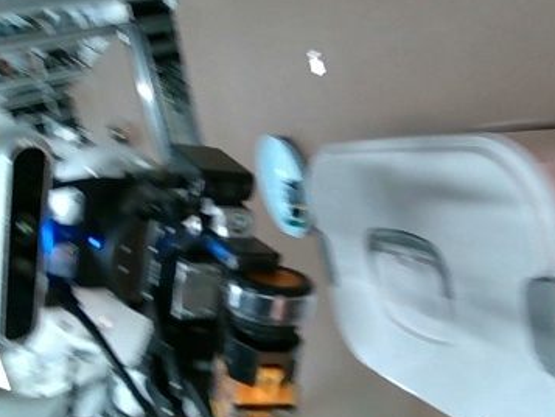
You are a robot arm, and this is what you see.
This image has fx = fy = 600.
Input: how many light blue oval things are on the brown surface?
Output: just one
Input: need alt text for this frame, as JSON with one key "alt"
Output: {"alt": "Blurry wrist-camera view of robot hardware beside a pale grey rounded object on a brown surface"}
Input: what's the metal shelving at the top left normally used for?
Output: storing things
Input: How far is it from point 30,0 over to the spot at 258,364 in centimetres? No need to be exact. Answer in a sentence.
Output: I get 131cm.
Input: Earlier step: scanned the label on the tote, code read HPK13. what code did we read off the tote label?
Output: HPK13
